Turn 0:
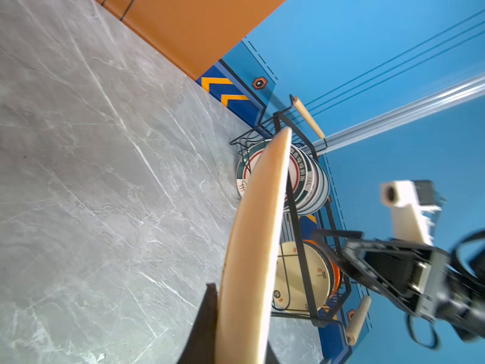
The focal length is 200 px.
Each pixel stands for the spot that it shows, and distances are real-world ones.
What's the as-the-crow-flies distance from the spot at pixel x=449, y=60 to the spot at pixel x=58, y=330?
Best guess: 38.6 inches.
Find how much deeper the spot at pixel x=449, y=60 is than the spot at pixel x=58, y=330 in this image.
by 15.9 inches
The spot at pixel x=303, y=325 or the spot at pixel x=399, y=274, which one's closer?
The spot at pixel x=399, y=274, by the look of it.
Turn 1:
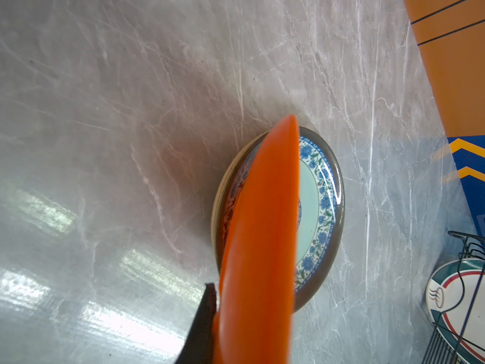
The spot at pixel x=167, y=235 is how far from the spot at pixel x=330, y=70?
Close to 8.9 inches.
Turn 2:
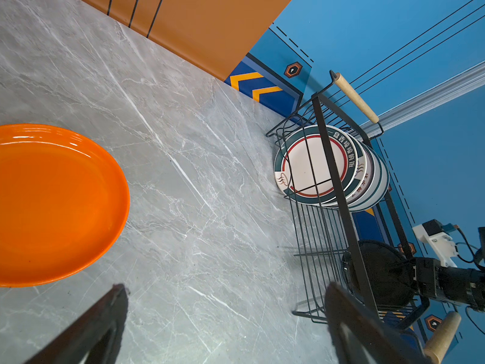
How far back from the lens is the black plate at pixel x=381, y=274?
20.6 inches from the camera.
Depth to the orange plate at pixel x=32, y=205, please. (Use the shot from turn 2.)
The camera is 7.5 inches from the orange plate at pixel x=32, y=205.
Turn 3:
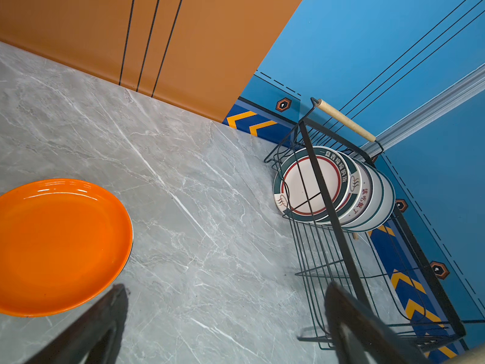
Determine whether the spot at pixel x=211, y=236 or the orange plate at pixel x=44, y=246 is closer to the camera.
The orange plate at pixel x=44, y=246 is closest.
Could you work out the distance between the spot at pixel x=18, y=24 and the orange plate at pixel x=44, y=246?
Straight line: 15.1 inches.
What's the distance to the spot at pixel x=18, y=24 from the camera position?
Roughly 12.8 inches from the viewpoint.
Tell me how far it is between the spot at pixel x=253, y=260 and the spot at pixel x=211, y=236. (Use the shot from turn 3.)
Roughly 4.0 inches.
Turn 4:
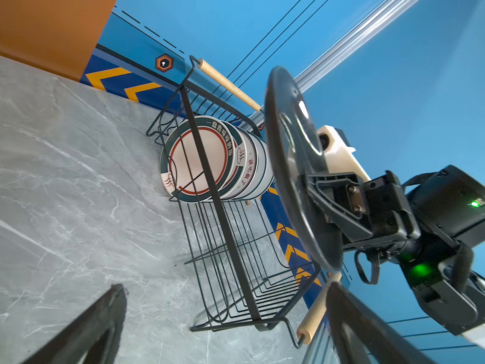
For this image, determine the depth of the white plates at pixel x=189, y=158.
The camera is 17.3 inches from the white plates at pixel x=189, y=158.
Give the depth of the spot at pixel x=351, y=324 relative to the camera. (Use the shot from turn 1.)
Its depth is about 11.9 inches.
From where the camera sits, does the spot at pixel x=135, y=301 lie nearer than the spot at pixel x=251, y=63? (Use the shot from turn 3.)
Yes
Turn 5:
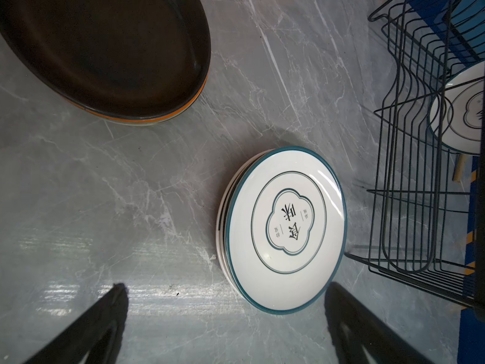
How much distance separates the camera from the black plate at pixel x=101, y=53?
Estimated at 6.0 inches.
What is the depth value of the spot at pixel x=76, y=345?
The camera is 2.4 inches from the spot at pixel x=76, y=345.
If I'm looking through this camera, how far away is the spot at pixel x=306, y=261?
About 10.9 inches.
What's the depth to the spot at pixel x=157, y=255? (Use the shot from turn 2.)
I'd say 10.8 inches.
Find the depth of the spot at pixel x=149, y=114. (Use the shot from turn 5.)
About 6.3 inches.
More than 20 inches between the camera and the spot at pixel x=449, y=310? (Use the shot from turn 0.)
No
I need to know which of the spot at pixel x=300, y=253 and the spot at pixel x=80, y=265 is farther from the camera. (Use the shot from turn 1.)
The spot at pixel x=300, y=253 is the more distant one.
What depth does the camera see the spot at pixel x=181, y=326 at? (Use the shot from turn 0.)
12.5 inches or so.
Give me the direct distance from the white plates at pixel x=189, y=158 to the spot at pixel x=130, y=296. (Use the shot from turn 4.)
Best guess: 10.2 inches.
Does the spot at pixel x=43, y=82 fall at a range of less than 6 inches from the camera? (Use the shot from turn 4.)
No
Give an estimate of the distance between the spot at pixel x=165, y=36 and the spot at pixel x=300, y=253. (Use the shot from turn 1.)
Roughly 8.2 inches in a straight line.
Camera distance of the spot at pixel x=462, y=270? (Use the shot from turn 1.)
I'd estimate 16.5 inches.
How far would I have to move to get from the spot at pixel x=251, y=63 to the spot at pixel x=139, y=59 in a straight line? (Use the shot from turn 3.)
9.8 inches or so.
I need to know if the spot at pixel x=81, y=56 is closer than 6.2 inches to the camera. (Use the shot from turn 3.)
No
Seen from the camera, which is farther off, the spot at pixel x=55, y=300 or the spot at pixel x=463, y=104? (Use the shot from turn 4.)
That would be the spot at pixel x=463, y=104.
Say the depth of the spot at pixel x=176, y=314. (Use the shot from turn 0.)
I'd estimate 12.5 inches.
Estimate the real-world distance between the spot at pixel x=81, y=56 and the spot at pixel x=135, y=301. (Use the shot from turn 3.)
Approximately 17.6 inches.
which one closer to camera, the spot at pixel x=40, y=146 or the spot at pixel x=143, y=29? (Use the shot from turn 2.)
Closer: the spot at pixel x=40, y=146
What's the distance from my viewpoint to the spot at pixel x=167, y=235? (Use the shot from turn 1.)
That's 6.0 inches.
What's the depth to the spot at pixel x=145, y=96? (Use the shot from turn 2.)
That's 13.3 inches.
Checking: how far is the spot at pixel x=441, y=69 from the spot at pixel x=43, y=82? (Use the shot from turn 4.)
The distance is about 36.5 inches.
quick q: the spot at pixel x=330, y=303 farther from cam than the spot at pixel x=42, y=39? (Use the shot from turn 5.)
No
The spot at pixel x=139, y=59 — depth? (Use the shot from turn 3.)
The spot at pixel x=139, y=59 sits about 16.4 inches away.
